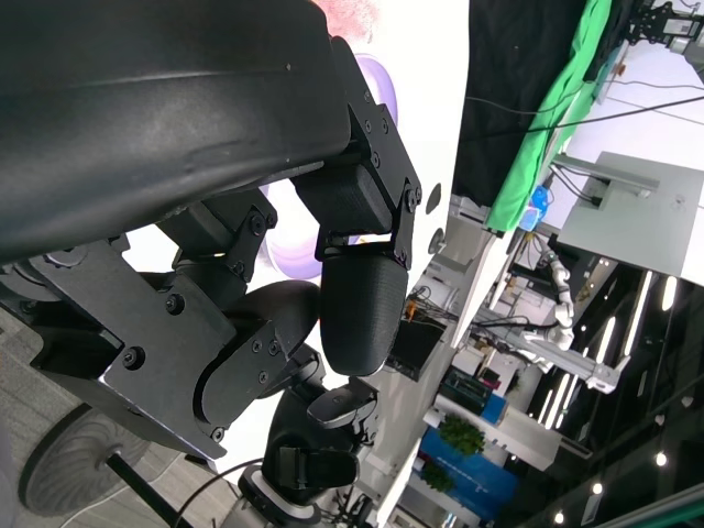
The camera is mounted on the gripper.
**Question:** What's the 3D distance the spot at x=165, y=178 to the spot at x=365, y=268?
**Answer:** 7.5 centimetres

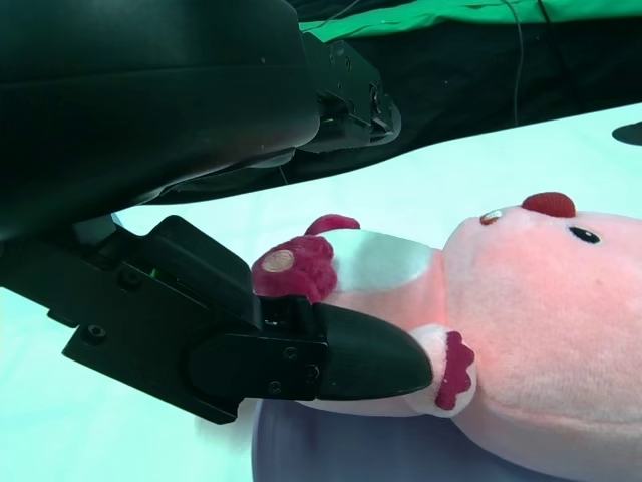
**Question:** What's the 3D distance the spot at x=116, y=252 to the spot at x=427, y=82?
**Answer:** 71.7 centimetres

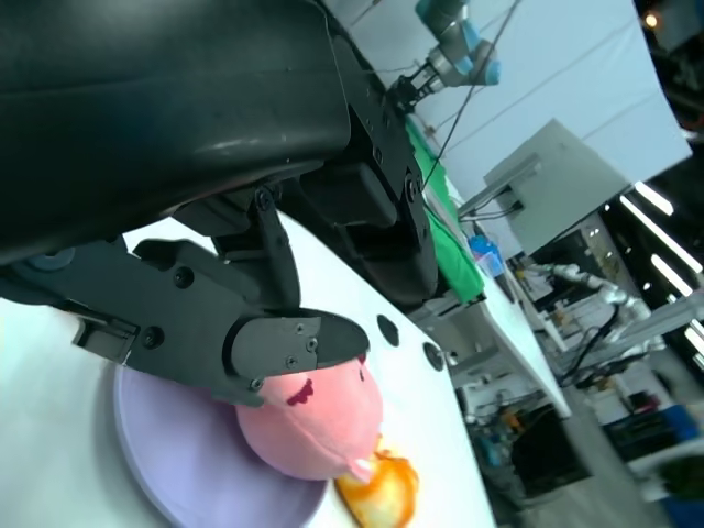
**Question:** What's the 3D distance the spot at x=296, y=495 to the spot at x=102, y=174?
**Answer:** 35.3 centimetres

